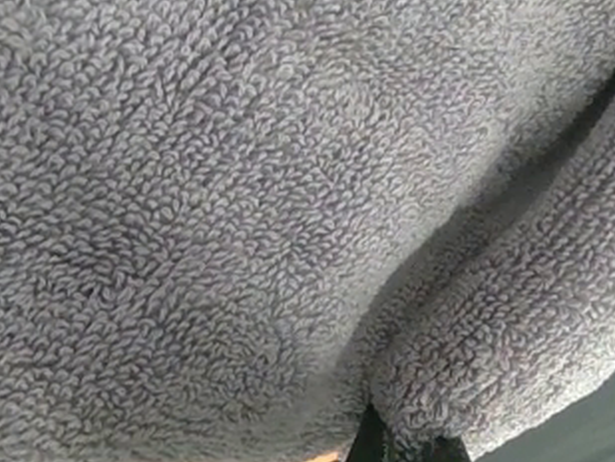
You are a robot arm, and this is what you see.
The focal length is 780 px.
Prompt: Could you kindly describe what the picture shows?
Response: The picture shows a grey, looped-pile fabric filling most of the frame, with a shadowed fold on the right and dark gripper tips at the bottom edge.

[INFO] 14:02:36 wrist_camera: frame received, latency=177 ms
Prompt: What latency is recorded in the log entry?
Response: The recorded latency is 177 ms.

Prompt: How far off is the point at (339, 78) from whoever took this picture?
Response: 5 in

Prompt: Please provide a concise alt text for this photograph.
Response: A close-up of soft grey terry fabric with a deep fold running along its right side.

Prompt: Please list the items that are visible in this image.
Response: Grey looped-pile fabric, dark gripper tips

